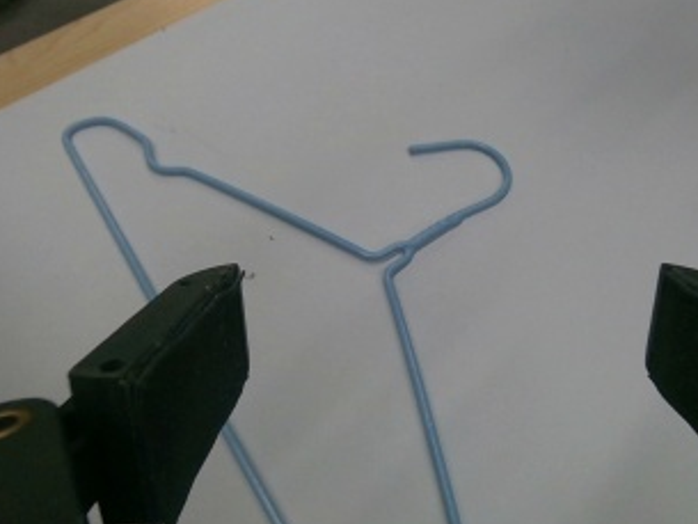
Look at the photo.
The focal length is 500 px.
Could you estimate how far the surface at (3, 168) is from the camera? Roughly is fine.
Maybe 31 cm.
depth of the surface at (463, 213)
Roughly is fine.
It's about 26 cm away.
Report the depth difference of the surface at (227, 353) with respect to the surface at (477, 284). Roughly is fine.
That's about -15 cm.
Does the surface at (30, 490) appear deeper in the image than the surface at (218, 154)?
No.
